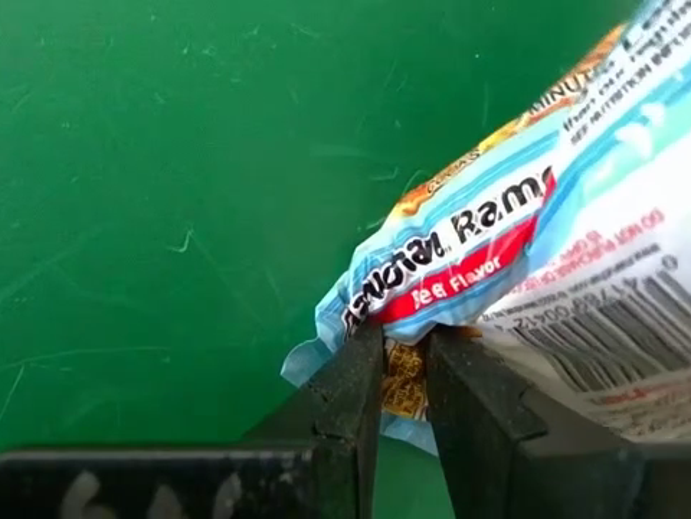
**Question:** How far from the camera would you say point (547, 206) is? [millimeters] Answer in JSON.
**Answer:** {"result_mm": 84}

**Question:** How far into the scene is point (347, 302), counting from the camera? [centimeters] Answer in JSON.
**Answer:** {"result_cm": 10.4}

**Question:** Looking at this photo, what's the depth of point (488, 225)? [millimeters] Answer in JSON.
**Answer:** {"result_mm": 89}

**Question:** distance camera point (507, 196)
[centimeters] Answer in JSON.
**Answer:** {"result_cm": 8.8}

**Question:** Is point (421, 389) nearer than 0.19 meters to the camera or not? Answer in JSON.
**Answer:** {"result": true}

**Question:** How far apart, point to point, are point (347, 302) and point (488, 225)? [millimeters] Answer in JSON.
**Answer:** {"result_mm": 35}

